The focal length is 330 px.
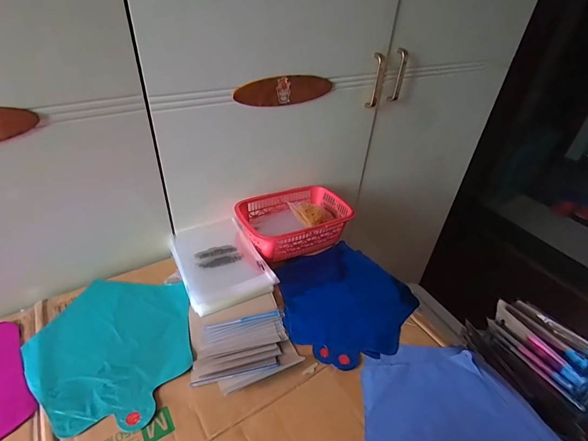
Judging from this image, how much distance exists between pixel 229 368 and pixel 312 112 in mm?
518

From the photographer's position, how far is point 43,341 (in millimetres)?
481

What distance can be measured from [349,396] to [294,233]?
0.272 metres

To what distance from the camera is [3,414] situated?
1.314ft

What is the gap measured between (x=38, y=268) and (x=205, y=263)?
0.290 m

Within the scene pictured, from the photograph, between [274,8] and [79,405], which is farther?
[274,8]

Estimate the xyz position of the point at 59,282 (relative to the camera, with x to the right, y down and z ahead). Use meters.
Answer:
(-0.417, 0.110, 0.594)

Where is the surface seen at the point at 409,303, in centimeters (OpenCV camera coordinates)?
(20.4, 14.7, 59.1)

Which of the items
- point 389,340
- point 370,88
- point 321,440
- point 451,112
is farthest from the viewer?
point 451,112

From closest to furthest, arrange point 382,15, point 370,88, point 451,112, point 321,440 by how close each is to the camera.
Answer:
1. point 321,440
2. point 382,15
3. point 370,88
4. point 451,112

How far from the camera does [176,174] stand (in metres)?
0.645

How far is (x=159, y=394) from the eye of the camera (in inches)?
16.77

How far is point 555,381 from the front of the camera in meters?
0.561

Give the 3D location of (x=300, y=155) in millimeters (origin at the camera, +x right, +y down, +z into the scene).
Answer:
(14, -147, 760)

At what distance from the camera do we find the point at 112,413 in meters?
0.403

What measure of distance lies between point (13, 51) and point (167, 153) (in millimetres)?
697

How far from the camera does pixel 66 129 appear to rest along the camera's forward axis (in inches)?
24.82

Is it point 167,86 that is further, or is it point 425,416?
point 167,86

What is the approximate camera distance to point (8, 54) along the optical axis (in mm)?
917

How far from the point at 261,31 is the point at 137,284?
519 millimetres

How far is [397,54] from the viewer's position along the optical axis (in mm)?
684

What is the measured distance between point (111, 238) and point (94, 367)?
0.284 metres

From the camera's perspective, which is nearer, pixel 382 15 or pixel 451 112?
pixel 382 15
